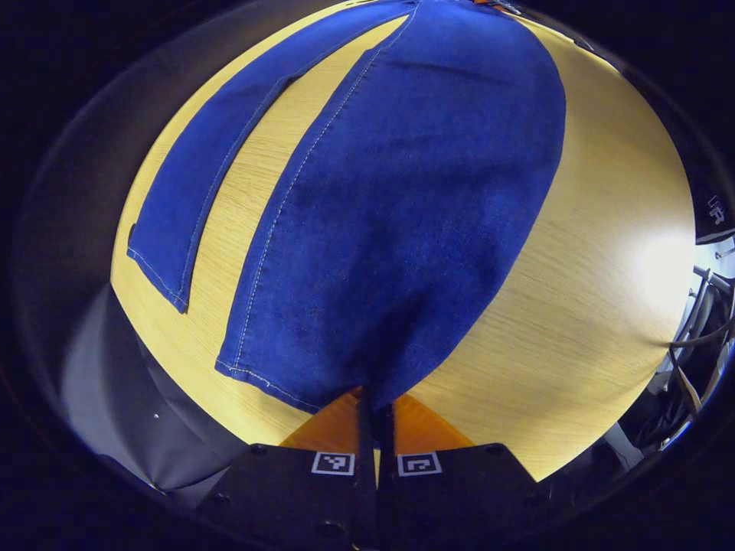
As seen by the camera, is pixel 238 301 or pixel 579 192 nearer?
pixel 579 192

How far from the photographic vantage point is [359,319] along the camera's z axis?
13.2cm

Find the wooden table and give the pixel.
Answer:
(594, 291)

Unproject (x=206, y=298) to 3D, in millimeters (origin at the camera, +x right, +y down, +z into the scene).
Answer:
(-136, 21, 173)

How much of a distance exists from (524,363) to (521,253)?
2.82 inches

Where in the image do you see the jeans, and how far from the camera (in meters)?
(395, 222), 0.126 meters

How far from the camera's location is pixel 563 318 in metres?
0.10

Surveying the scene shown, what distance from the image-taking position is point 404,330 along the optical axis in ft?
0.41

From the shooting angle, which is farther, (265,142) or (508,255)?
(265,142)

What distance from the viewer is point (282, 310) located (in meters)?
0.14

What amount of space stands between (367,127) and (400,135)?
22 millimetres

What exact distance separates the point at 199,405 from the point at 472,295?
0.30 meters

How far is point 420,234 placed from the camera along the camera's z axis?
12.2 centimetres

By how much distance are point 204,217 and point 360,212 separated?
14.2 centimetres

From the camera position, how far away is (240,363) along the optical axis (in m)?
0.15

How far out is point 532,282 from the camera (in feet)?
0.36

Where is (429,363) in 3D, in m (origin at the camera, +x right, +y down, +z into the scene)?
(0.033, 0.053, 0.121)

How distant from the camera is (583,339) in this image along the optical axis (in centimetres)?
10.0
